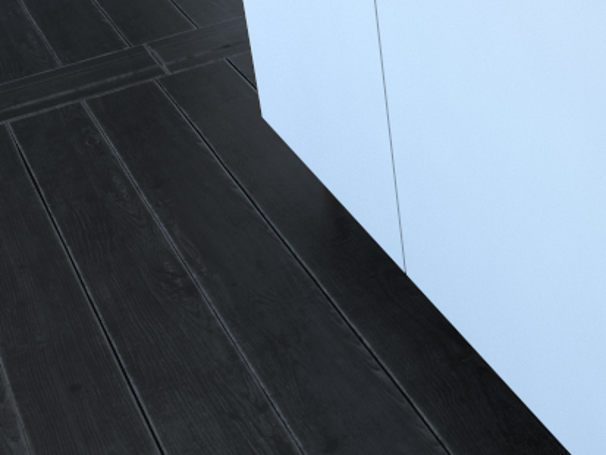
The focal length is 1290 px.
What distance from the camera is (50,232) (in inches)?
93.0

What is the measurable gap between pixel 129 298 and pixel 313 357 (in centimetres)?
37

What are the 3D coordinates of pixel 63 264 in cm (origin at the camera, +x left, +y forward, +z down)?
(42, 226, 7)

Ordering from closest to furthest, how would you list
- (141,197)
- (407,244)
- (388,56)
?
1. (388,56)
2. (407,244)
3. (141,197)

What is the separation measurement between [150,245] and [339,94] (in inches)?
21.1

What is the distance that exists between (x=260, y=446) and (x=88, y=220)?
2.45ft

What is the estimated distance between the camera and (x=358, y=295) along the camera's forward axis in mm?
2069

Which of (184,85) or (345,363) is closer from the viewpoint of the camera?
(345,363)

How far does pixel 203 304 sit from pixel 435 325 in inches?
15.1

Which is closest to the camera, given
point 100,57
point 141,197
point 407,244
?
point 407,244

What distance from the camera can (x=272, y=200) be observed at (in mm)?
2360

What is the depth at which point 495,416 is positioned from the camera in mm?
1788

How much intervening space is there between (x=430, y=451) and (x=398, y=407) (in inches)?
4.1

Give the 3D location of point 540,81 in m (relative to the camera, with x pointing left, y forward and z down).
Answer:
(-0.24, 1.31, -0.15)

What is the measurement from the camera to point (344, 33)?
1816mm

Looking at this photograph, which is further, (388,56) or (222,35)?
(222,35)

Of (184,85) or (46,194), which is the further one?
(184,85)

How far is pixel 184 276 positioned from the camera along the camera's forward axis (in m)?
2.18

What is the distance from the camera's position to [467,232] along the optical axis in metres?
1.62

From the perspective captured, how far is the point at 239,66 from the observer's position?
2.87 metres

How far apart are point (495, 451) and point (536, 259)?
378 millimetres

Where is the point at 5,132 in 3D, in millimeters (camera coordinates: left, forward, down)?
(640, 2747, -203)

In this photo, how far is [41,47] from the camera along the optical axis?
3122 mm
